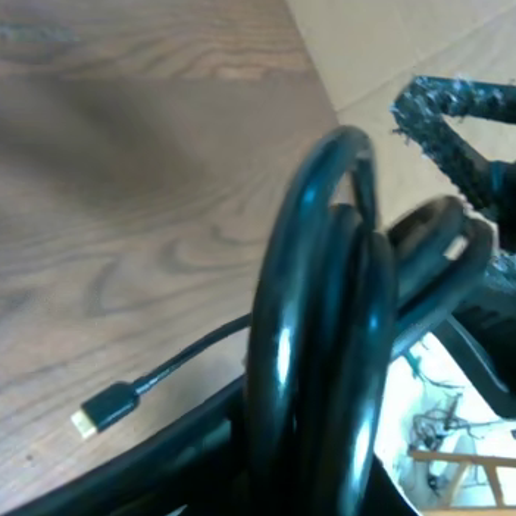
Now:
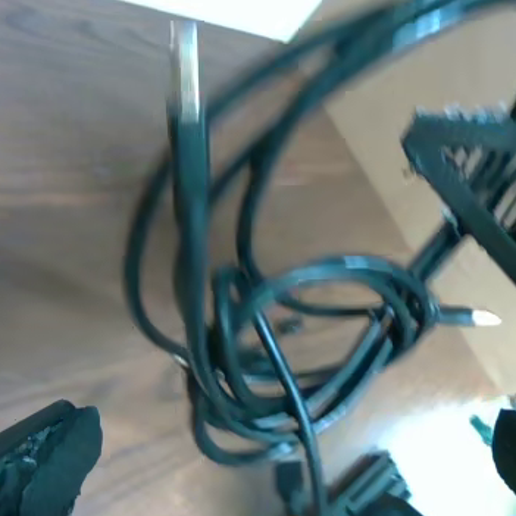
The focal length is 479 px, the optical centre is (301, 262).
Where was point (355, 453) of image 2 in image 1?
hidden
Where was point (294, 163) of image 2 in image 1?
[244, 52]
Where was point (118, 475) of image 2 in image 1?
[38, 394]
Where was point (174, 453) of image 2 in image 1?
[102, 370]
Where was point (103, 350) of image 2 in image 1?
[18, 256]
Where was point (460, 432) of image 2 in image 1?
hidden
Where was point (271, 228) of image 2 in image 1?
[215, 126]
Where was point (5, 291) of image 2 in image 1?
out of view
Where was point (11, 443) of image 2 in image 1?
on the gripper
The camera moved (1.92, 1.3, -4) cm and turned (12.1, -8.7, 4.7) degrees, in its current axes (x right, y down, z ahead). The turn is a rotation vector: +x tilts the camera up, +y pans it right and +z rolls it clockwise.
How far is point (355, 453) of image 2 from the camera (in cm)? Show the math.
In image 1: hidden, so can't triangulate
Depth by eye ~ 57.1 cm
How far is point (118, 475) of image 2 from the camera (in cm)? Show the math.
In image 1: (38, 394)
Lens distortion: small
With the camera's turn undone = (38, 394) rotated by (-12.1, 8.7, -4.7) degrees = (124, 517)
Disparity in y = 517 - 475 = 42 px
Pixels from centre = 517 - 262 = 255 px
Depth = (focal length * move down - pixels from centre * move ahead) / disparity = (479 * 1.3 - 255 * (-4)) / 42 = (622.7 - (-1020)) / 42 = 1642.7 / 42 = 39.1 cm
